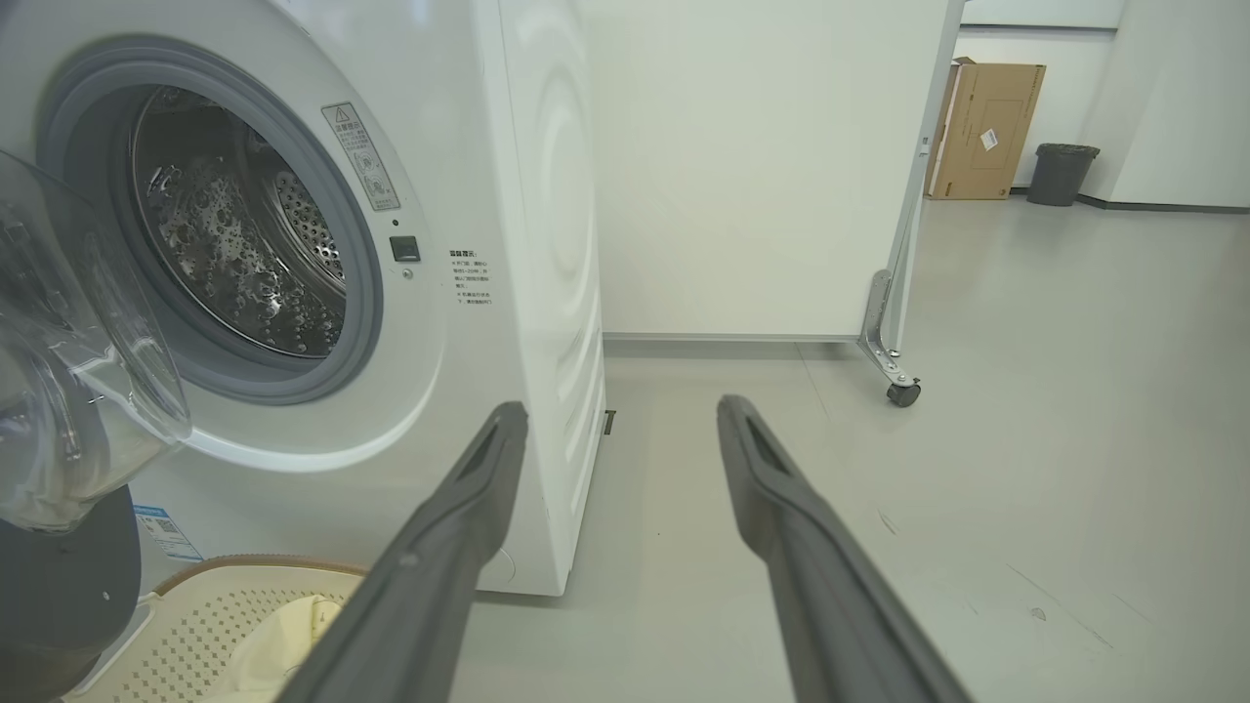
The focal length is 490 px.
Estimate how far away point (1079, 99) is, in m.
2.526
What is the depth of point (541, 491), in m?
0.485
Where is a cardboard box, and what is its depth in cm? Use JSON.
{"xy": [981, 128], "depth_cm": 242.7}
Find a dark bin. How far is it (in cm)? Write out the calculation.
Location: (1060, 172)
Edges: (1034, 168), (1083, 179)
Apparent span = √((1083 − 1034)² + (179 − 168)²) = 50 px
Real span ≈ 24.4 cm
Depth = focal length × real span ÷ apparent span = 490 × 24.4 ÷ 50 = 239.1 cm
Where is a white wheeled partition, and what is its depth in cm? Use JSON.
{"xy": [898, 294], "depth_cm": 102.3}
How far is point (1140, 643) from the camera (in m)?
0.514
